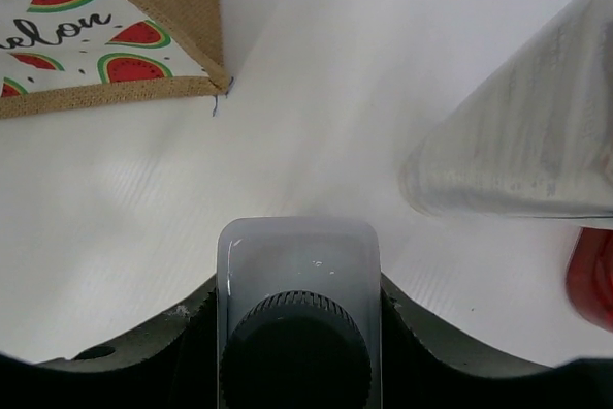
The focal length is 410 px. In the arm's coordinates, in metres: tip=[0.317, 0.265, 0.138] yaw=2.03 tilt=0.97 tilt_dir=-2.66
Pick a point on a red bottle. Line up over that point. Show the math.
Red bottle: pixel (605, 266)
Spot straight below the gripper: (300, 274)
Offset right in the picture: about 0.172 m
Offset up in the picture: about 0.001 m
Picture right, in the arm's axes = (cos(yaw), sin(yaw)) = (cos(2.03), sin(2.03)) = (-0.443, 0.896)
Picture up, in the arm's axes = (-sin(yaw), cos(yaw)) = (-0.896, -0.443)
Move = offset right * picture right + offset up * picture up = 0.172 * (-0.443, 0.896) + 0.001 * (-0.896, -0.443) = (-0.077, 0.154) m
Target = tip + move = (0.317, 0.265) + (-0.077, 0.154) = (0.240, 0.419) m
Distance to move = sqrt((-0.077)^2 + 0.154^2) = 0.172 m
Already lined up (within 0.02 m)? 0.172 >= 0.02, so no
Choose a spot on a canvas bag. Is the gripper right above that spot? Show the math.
Canvas bag: pixel (75, 37)
Spot straight below the gripper: (300, 274)
Offset right in the picture: about -0.121 m
Offset up in the picture: about 0.121 m
Picture right, in the arm's axes = (cos(yaw), sin(yaw)) = (cos(2.03), sin(2.03)) = (-0.443, 0.896)
Picture up, in the arm's axes = (-sin(yaw), cos(yaw)) = (-0.896, -0.443)
Move = offset right * picture right + offset up * picture up = -0.121 * (-0.443, 0.896) + 0.121 * (-0.896, -0.443) = (-0.055, -0.162) m
Target = tip + move = (0.317, 0.265) + (-0.055, -0.162) = (0.262, 0.103) m
Distance to move = sqrt((-0.055)^2 + (-0.162)^2) = 0.171 m
Lined up (within 0.02 m)? 0.171 >= 0.02, so no
